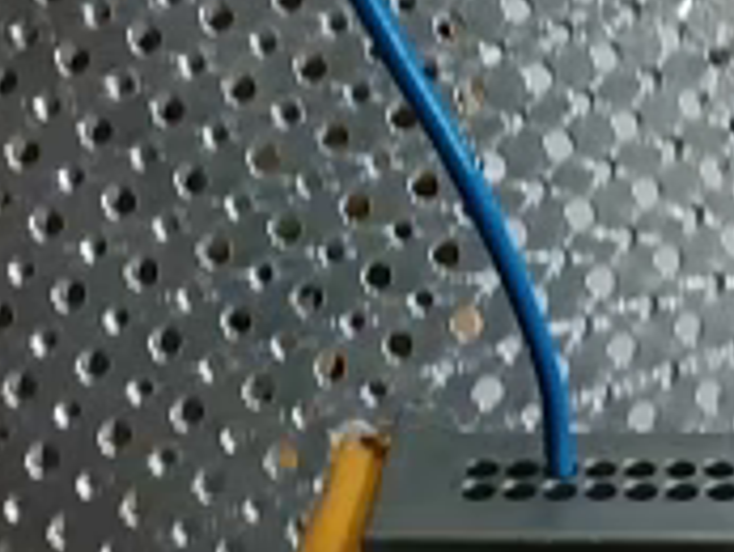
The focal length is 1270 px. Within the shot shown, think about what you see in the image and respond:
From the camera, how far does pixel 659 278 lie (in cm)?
35.1

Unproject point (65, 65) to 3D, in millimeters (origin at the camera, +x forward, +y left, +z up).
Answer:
(368, 81, 57)

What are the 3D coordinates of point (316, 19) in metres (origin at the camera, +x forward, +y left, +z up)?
(0.360, 0.014, 0.071)

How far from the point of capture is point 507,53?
0.356 meters

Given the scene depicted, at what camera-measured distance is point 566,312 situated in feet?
1.160

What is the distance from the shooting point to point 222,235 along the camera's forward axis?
362 millimetres

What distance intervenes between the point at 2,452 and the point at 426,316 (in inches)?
4.71

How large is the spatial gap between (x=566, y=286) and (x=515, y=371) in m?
0.028

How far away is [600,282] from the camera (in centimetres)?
35.4

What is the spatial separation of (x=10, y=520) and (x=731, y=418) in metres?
0.199

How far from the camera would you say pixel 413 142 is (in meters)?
0.357

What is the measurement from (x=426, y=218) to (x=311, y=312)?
0.041 metres

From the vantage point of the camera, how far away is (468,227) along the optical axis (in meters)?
0.356

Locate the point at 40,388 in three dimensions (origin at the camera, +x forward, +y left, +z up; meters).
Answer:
(0.366, 0.087, -0.031)

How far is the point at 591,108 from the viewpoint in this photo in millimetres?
354

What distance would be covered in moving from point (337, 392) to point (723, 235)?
0.383 feet

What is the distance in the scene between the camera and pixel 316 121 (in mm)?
360

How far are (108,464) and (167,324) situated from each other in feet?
0.135
